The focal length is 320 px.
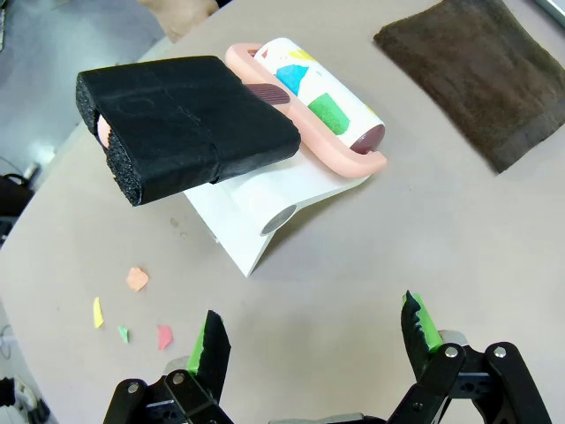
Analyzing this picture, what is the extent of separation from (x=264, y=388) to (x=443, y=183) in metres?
0.22

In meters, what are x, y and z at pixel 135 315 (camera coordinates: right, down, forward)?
(-0.138, 0.078, 0.259)

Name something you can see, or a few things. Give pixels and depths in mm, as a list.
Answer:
- lint roller (322, 106): 178 mm

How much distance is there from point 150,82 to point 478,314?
265 millimetres

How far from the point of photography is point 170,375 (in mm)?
95

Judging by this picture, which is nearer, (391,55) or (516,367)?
(516,367)

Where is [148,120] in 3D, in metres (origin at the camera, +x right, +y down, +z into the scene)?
(-0.054, -0.042, 0.111)

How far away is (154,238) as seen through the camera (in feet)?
0.86

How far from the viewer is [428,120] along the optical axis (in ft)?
0.78

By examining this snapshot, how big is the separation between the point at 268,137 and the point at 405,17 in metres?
0.23

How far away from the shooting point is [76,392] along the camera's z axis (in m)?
0.26

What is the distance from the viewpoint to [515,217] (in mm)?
216

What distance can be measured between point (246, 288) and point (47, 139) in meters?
1.40

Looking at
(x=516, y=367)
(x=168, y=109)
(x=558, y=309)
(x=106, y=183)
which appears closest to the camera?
(x=516, y=367)

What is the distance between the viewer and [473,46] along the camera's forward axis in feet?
0.75

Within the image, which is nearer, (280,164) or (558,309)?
(280,164)

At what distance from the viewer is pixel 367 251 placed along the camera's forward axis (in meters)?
0.23

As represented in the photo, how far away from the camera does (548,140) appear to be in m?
0.22
